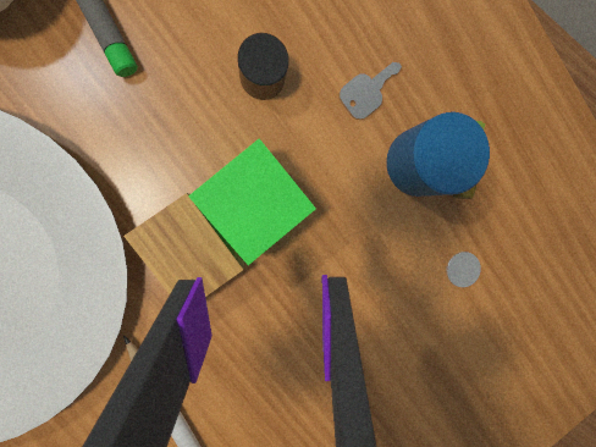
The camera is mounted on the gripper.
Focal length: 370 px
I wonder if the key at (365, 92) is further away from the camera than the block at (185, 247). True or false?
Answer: True.
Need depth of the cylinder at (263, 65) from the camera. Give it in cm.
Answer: 19.9 centimeters.
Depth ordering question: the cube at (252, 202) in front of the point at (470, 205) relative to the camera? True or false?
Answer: True.
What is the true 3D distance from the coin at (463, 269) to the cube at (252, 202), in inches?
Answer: 6.1 inches.
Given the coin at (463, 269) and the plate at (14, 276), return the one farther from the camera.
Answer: The coin.
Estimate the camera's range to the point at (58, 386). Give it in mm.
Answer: 208 millimeters.
